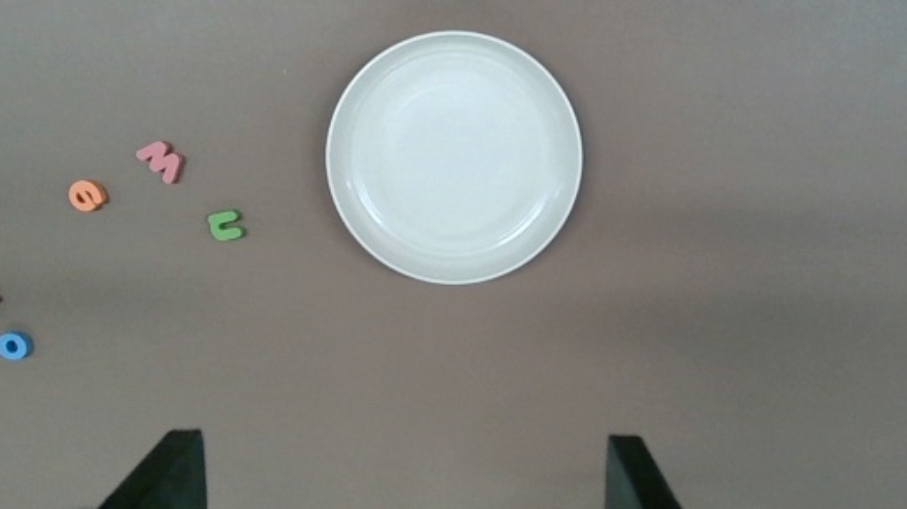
Q1. Looking at the wrist camera feed, what's the up/down separation between the beige plate at (453,156) and the gripper's pointing line?
A1. Approximately 5.0cm up.

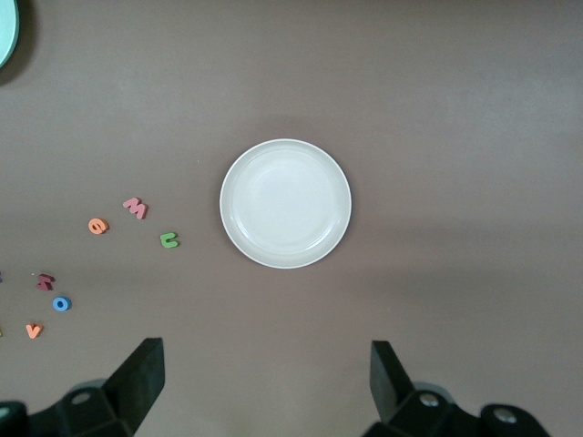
Q2. Looking at the wrist camera feed, what's the up/down separation between the beige plate at (286,204) and the gripper's pointing line?
A2. Approximately 3.8cm up.

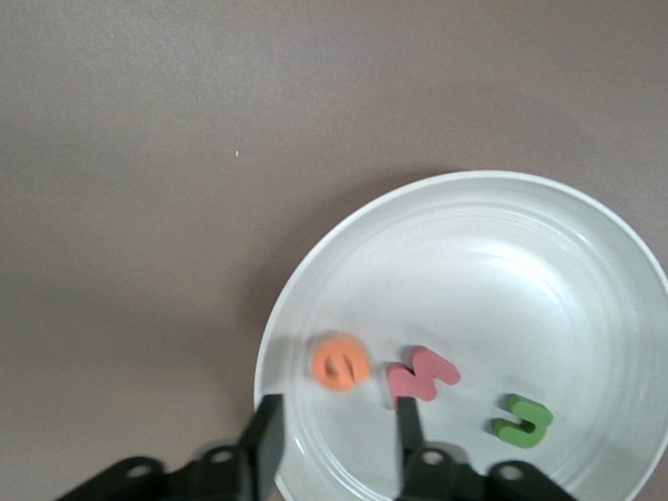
Q3. Looking at the wrist camera feed, what's the up/down separation between the beige plate at (599,271) and the gripper's pointing line?
A3. Approximately 4.9cm up.

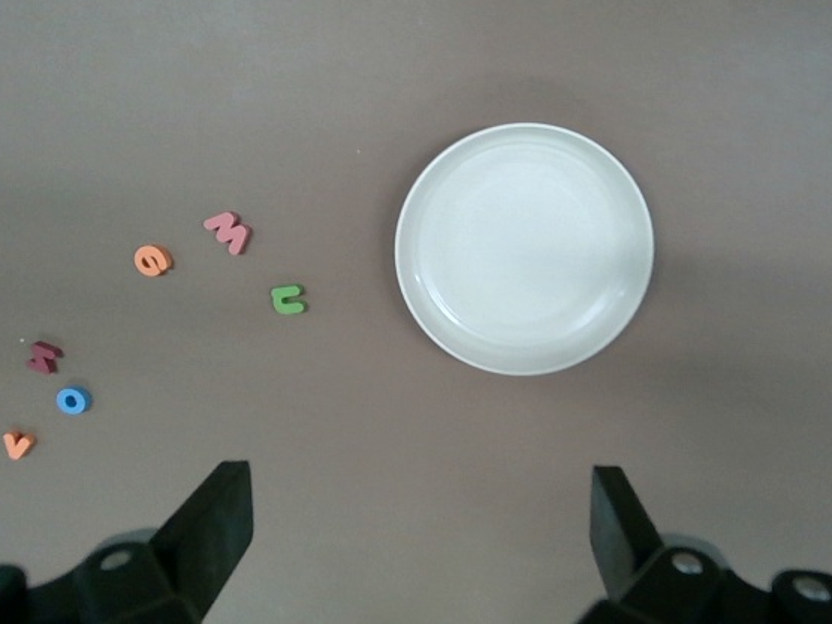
Q4. Looking at the wrist camera feed, what's the up/down separation between the beige plate at (522,250) and the gripper's pointing line?
A4. Approximately 3.7cm up.

